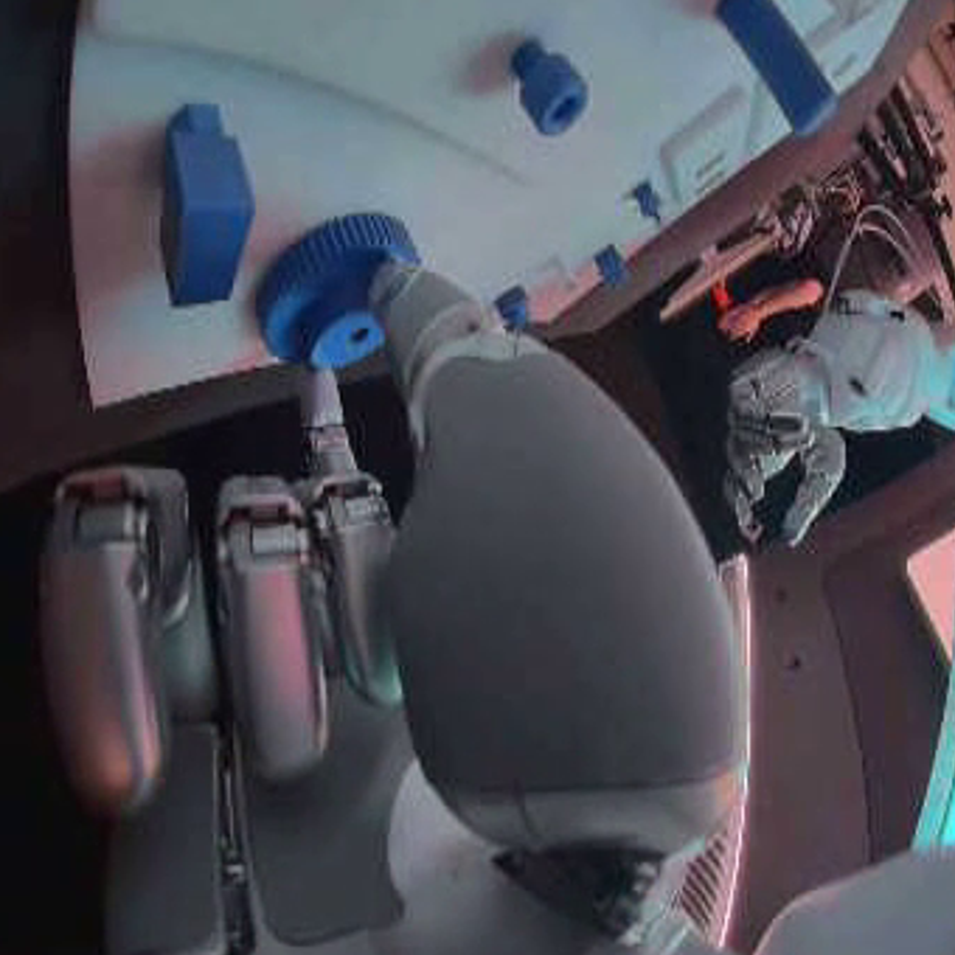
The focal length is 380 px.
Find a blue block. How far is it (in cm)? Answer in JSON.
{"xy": [209, 195], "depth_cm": 4.9}
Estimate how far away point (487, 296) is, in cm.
22.7
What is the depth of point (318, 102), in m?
0.064
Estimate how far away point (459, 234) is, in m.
0.144
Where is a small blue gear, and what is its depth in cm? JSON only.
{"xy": [315, 273], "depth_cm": 10.2}
